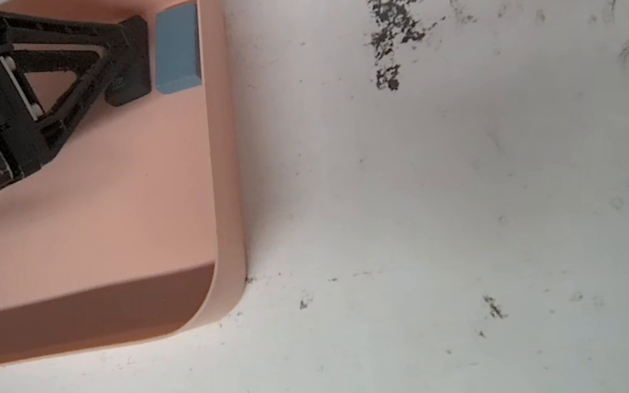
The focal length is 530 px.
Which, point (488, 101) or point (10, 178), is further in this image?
point (488, 101)

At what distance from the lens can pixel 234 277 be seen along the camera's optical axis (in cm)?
23.4

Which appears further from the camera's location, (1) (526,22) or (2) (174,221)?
(2) (174,221)

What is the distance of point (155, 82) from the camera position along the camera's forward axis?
28.9 centimetres

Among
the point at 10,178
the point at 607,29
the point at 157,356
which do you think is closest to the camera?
the point at 10,178

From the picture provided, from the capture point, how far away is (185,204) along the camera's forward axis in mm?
265

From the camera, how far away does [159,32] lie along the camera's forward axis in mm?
283

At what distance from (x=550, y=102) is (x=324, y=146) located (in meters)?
0.10

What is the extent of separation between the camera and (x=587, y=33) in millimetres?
224

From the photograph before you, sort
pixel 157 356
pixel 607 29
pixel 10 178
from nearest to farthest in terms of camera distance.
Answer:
pixel 10 178, pixel 607 29, pixel 157 356

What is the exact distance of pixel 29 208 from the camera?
297mm

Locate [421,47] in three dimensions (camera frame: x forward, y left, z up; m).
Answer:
(0.246, -0.049, 0.065)

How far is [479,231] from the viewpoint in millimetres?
221

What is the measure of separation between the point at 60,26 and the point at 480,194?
19.9 centimetres

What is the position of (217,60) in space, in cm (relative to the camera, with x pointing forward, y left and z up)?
(25.5, 4.8, 6.2)

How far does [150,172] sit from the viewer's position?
0.904ft

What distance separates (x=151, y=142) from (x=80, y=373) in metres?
0.11

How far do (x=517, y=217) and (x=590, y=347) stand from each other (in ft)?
0.16

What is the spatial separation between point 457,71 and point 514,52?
2.4 cm

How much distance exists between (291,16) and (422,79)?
77mm

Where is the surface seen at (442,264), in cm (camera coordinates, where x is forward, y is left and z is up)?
(22.3, -5.1, -2.5)

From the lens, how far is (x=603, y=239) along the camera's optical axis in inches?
8.13

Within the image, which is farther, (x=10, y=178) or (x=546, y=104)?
(x=546, y=104)
